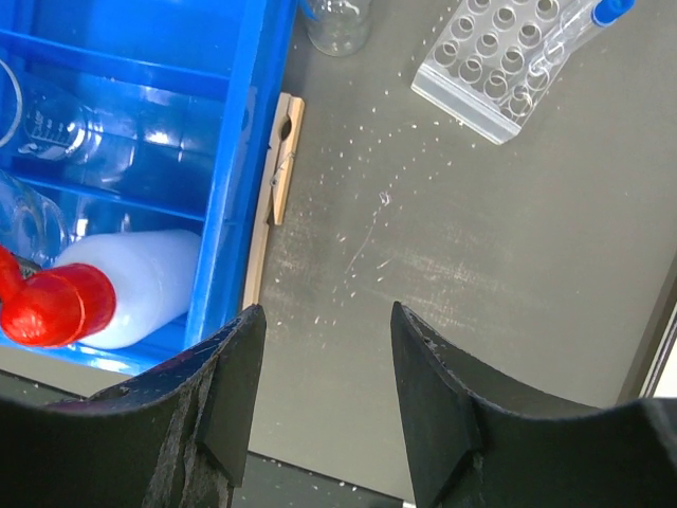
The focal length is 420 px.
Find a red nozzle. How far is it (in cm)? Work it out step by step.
Position in the image: (65, 304)
Endpoints: (57, 268), (57, 346)
Apparent span = 346 - 268 = 78 px
True span ≈ 3.3 cm
Depth = focal length × true span / apparent span = 420 × 3.3 / 78 = 17.8 cm
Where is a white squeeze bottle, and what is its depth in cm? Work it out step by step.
Position in the image: (116, 286)
Endpoints: (97, 235), (103, 348)
Apparent span = √((103 - 97)² + (348 - 235)²) = 113 px
True span ≈ 5.6 cm
Depth = focal length × true span / apparent span = 420 × 5.6 / 113 = 20.8 cm
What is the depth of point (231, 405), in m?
0.098
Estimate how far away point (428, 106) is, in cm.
29.4
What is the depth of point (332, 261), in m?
0.305
